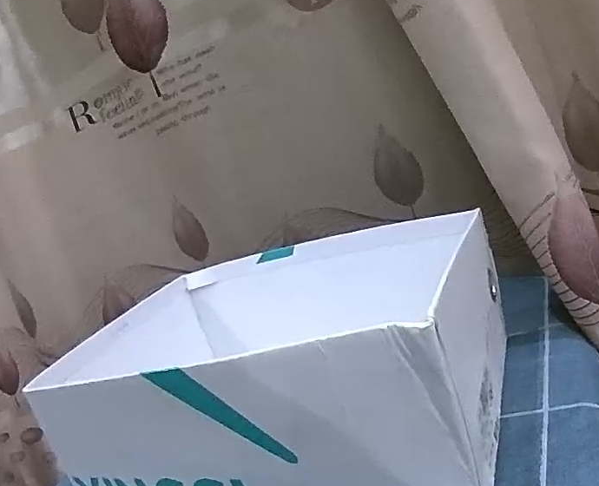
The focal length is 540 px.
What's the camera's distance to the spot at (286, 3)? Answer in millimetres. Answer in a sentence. Along the camera's viewing axis, the spot at (286, 3) is 531 mm out.
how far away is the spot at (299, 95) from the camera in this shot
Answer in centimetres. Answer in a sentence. From the lens, the spot at (299, 95) is about 57.7 cm away.
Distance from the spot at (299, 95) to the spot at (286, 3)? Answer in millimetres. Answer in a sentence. The vector from the spot at (286, 3) to the spot at (299, 95) has a length of 106 mm.
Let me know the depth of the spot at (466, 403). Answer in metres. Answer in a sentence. The spot at (466, 403) is at a depth of 0.229 m.
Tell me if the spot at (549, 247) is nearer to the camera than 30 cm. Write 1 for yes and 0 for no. 0
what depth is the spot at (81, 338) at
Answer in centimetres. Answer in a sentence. The camera sees the spot at (81, 338) at a depth of 74.1 cm.
